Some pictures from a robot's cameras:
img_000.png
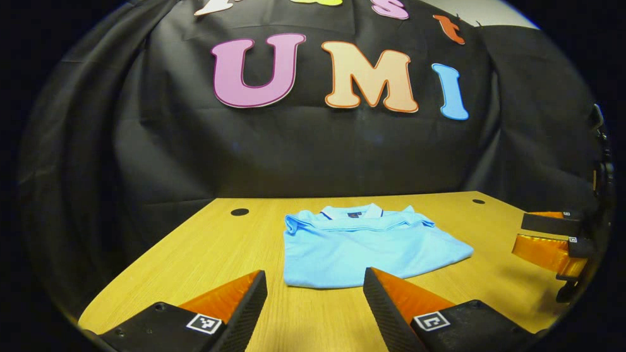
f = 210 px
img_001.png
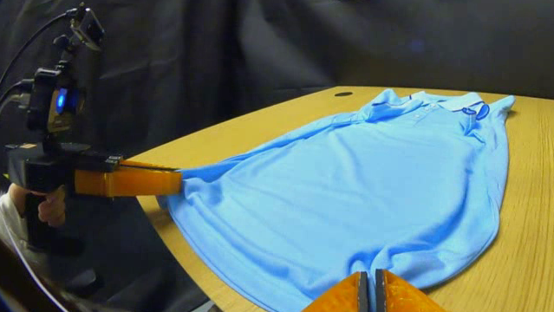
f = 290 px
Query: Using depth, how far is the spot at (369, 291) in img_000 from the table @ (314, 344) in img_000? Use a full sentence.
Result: From the spot at (369, 291) in img_000 to the table @ (314, 344) in img_000 it is 9.5 centimeters.
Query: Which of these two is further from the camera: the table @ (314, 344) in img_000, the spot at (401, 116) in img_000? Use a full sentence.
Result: Looking at the table @ (314, 344) in img_000 and the spot at (401, 116) in img_000, the one further back is the spot at (401, 116) in img_000.
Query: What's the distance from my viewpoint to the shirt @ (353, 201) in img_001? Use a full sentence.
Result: The picture puts the shirt @ (353, 201) in img_001 at a depth of 25.7 centimeters.
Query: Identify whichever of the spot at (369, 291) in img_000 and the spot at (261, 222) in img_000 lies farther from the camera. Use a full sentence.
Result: Of the spot at (369, 291) in img_000 and the spot at (261, 222) in img_000, the one sitting further away is the spot at (261, 222) in img_000.
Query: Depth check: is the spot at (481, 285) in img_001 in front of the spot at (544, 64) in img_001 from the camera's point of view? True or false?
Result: True.
